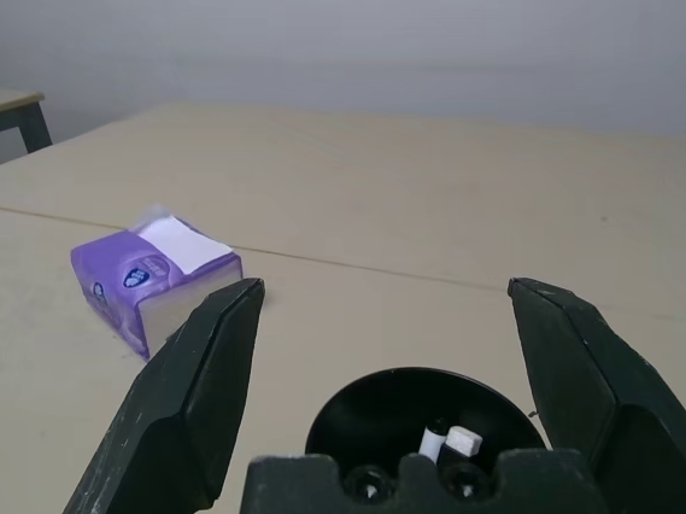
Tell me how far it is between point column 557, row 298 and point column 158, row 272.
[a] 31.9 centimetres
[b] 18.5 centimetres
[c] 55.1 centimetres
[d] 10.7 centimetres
[a]
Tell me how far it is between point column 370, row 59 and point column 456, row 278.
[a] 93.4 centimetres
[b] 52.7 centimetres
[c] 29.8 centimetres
[a]
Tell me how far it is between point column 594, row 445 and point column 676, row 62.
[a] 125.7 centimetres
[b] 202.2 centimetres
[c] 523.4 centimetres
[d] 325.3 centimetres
[a]
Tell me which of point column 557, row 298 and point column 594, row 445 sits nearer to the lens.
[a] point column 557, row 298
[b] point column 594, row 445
[b]
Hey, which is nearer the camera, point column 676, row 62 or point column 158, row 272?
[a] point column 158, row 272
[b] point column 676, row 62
[a]
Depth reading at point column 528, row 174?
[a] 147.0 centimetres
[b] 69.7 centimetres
[b]
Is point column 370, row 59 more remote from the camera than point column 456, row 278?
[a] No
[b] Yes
[b]
